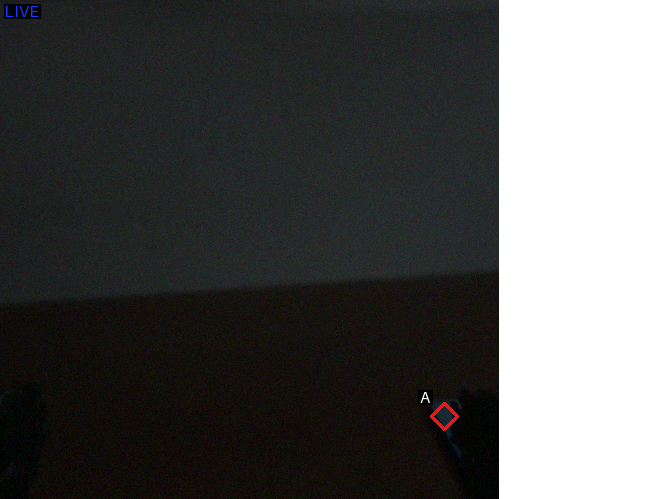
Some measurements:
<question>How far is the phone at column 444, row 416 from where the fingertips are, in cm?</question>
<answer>about 35.3 cm</answer>
